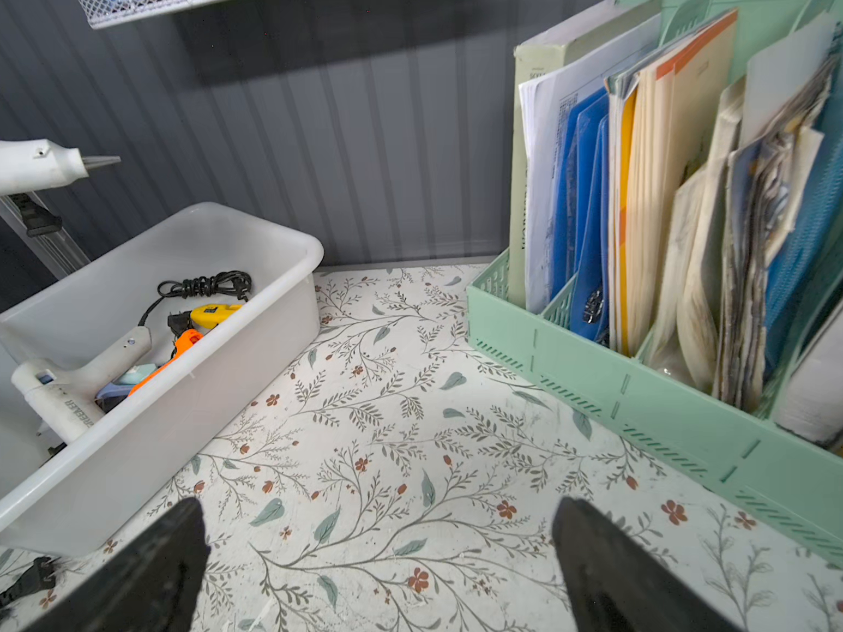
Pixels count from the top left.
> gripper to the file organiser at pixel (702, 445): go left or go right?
right
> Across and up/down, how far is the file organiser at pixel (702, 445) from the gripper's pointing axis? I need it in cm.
right 24, down 13
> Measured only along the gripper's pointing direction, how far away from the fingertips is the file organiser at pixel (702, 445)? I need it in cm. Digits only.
15
